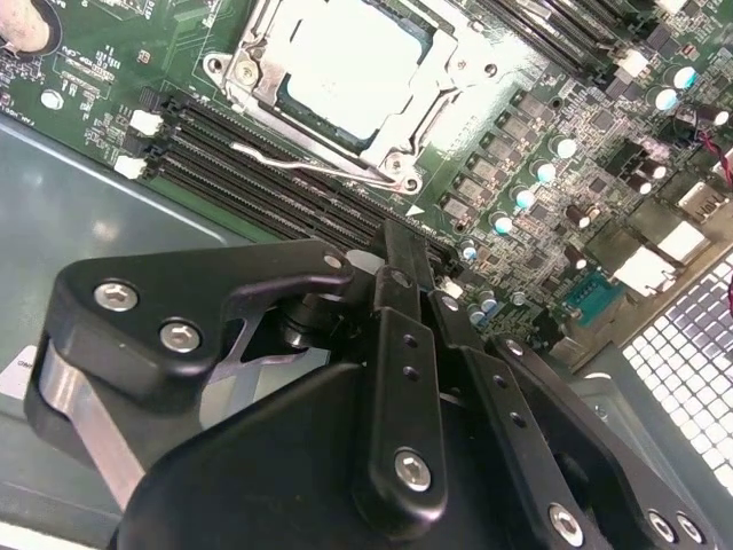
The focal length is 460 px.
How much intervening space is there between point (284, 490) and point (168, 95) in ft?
0.545

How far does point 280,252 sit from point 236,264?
0.55 inches

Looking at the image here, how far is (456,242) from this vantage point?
0.223m

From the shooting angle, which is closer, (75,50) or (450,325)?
(450,325)

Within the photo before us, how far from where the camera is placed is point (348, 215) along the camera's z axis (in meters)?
0.212

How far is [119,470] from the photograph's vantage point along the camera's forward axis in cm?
6.6

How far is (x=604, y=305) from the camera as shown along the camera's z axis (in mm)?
228

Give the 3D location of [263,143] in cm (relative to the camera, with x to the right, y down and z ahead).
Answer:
(-4.4, -5.5, 19.6)

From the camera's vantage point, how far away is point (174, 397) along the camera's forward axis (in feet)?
0.230

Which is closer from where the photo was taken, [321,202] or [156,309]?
[156,309]

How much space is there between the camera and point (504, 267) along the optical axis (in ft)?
0.755

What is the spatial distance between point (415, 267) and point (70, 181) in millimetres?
159

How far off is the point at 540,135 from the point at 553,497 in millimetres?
165

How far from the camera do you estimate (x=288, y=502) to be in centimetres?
6.0

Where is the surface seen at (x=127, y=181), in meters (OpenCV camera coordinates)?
(-0.106, -0.040, 0.202)

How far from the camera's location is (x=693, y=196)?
196 mm

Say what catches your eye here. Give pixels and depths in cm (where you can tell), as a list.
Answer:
- metal-framed socket (259, 69): 17.7 cm
- green motherboard (138, 47): 17.8 cm
- cpu (344, 64): 17.5 cm
- thin wire lever (331, 172)
